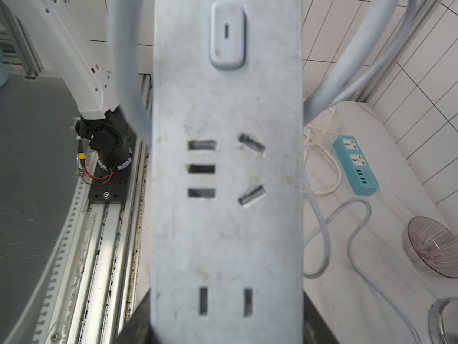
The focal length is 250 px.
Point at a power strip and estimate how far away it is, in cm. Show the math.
Location: (353, 163)
Edges: (340, 135), (369, 195)
Apparent span = √((369 - 340)² + (195 - 135)²) = 67 px
Actual span ≈ 16.2 cm
Depth = focal length · actual span / apparent span = 250 · 16.2 / 67 = 60.4 cm
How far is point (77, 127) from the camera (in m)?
0.456
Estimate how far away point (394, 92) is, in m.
0.765
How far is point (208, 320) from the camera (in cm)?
7.9
